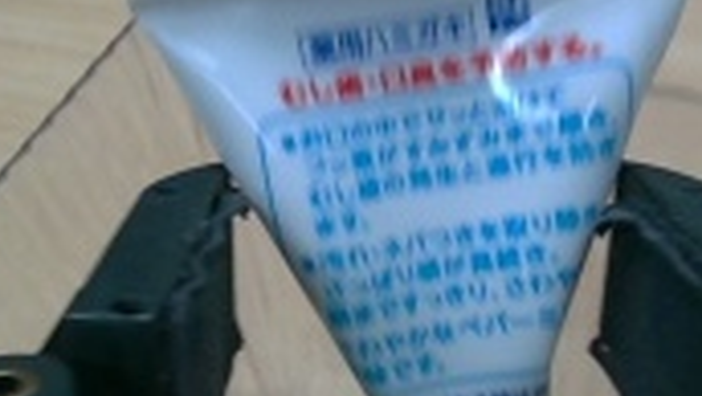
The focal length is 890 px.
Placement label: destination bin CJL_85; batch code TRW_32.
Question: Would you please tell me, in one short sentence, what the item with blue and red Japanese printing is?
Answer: It is a tube of toothpaste.

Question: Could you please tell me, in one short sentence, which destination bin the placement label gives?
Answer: The destination bin is CJL_85.

Question: what's the real distance point (55, 251) to the white tube @ (446, 218)
(Unit: centimeters) Just the number.
Answer: 9.2

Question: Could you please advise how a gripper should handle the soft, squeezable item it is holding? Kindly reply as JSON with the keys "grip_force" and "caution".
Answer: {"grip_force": "gentle", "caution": "Avoid squeezing hard, as the contents could be pushed out."}

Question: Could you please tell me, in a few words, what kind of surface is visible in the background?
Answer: A light wood-look surface.

Question: What is the distance between the camera and the white tube @ (446, 218)? (Unit: centimeters) Just the number.
Answer: 8.7

Question: How far does point (418, 255) lie from the point of view of this shot? (Unit: centimeters) Just the number.
Answer: 8.8

Question: which is nearer, point (263, 381) or point (55, 251)
Answer: point (55, 251)

